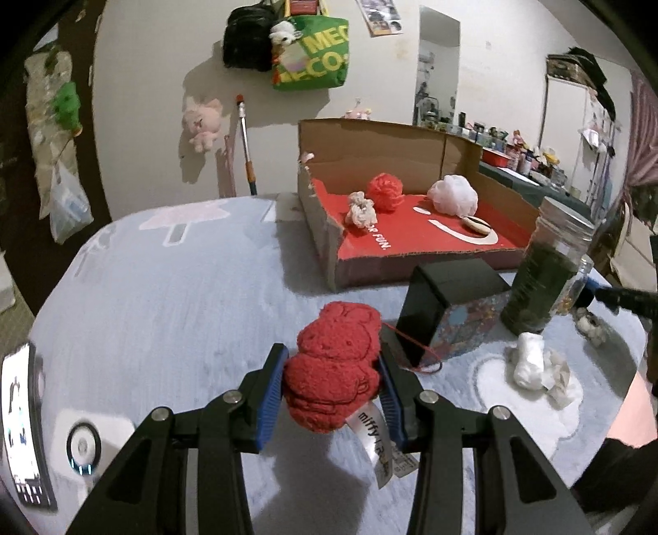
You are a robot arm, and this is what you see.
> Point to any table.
(165, 295)
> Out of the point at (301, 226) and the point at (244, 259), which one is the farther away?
The point at (301, 226).
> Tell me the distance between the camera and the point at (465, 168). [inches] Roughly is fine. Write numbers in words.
Seventeen inches.
